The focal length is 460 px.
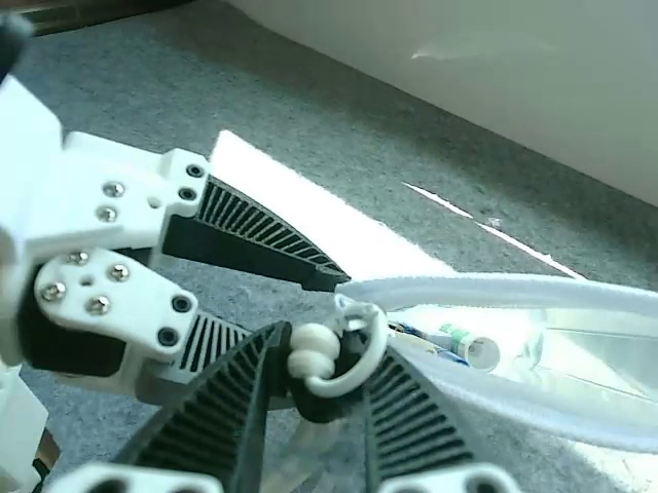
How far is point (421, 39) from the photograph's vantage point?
552mm

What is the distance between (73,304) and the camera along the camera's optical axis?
116mm

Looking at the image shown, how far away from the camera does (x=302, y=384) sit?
4.53 inches

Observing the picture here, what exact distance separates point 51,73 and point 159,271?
1.183 feet

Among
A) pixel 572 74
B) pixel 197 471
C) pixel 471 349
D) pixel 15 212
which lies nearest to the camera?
pixel 197 471

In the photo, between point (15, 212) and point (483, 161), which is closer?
point (15, 212)

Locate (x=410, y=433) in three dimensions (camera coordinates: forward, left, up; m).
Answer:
(0.088, -0.013, -0.035)

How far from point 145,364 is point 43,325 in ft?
0.092

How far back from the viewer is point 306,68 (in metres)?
0.621

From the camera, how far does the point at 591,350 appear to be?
275 millimetres

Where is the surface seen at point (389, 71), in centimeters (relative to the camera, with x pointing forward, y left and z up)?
(60.4, -6.3, 22.9)

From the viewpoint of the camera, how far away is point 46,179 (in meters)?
0.124

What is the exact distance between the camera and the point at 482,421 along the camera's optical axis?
0.966ft

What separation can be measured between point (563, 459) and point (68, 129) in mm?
516

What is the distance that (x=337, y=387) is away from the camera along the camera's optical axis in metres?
0.109

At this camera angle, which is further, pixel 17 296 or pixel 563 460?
pixel 563 460

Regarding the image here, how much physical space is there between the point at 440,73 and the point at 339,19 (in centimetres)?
16.1

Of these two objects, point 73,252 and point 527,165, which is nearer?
point 73,252

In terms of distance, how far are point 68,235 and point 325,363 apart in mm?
74

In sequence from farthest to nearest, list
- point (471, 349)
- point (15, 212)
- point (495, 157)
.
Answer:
point (495, 157), point (471, 349), point (15, 212)

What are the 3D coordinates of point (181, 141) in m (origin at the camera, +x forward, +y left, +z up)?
(0.477, 0.164, 0.109)

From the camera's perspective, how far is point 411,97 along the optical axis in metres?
0.593

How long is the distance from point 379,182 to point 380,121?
0.117m
